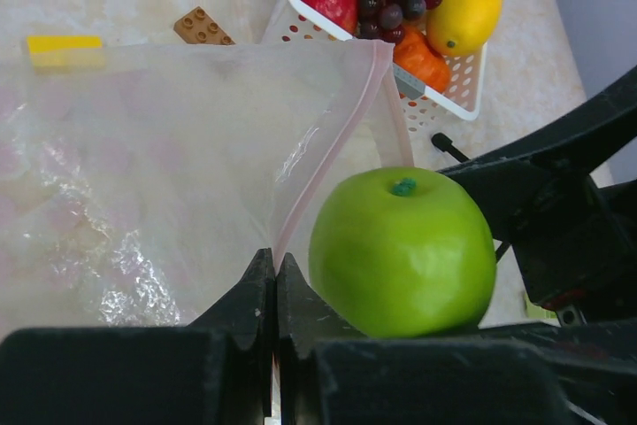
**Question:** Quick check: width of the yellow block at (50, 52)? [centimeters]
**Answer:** Roughly 2.3 cm

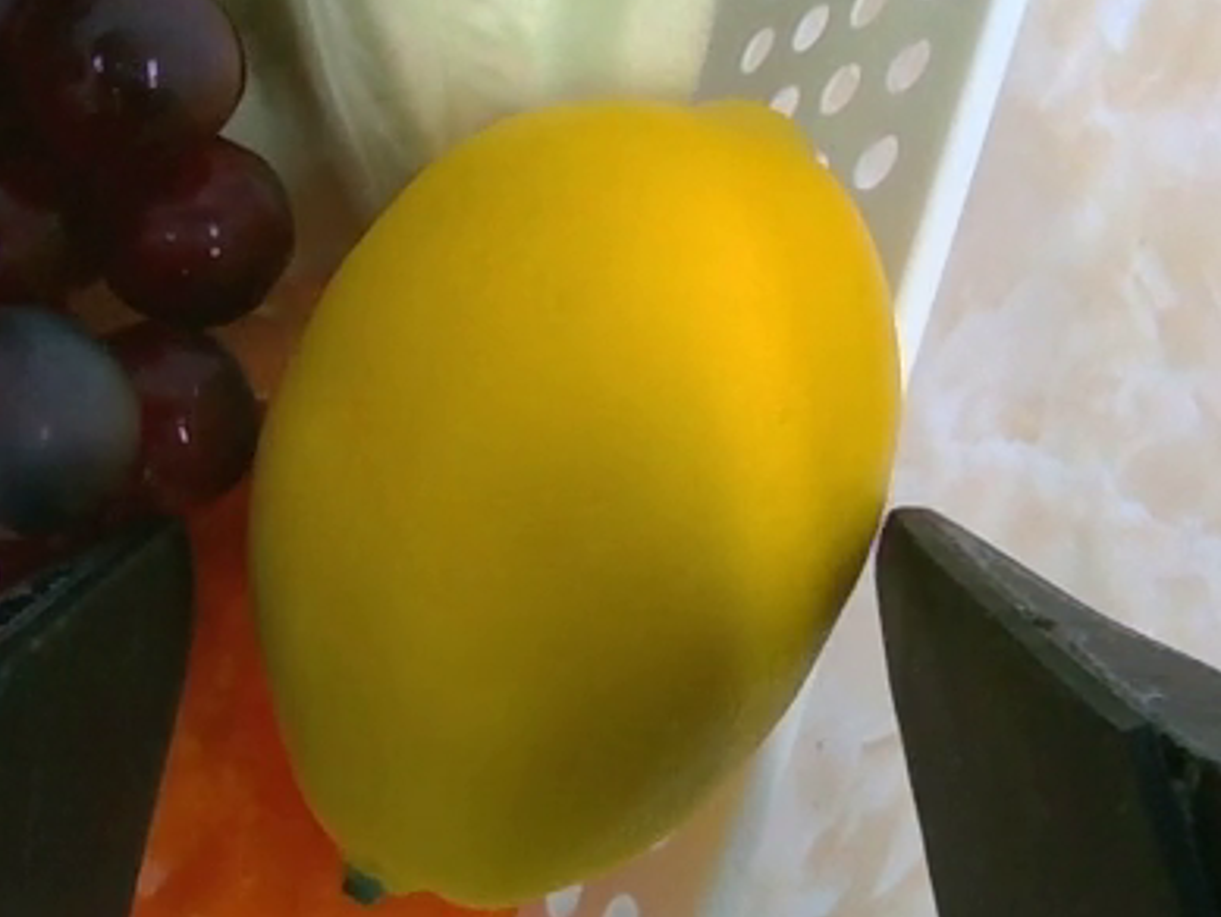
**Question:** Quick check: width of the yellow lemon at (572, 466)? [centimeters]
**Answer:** Roughly 6.1 cm

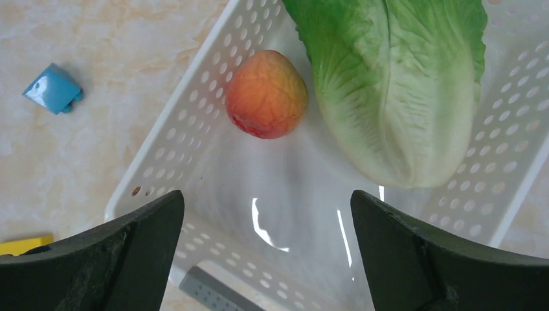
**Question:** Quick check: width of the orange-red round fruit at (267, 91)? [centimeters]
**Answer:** Roughly 5.9 cm

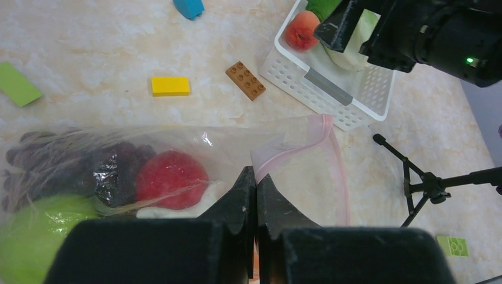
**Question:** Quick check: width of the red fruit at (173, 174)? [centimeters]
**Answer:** Roughly 7.7 cm

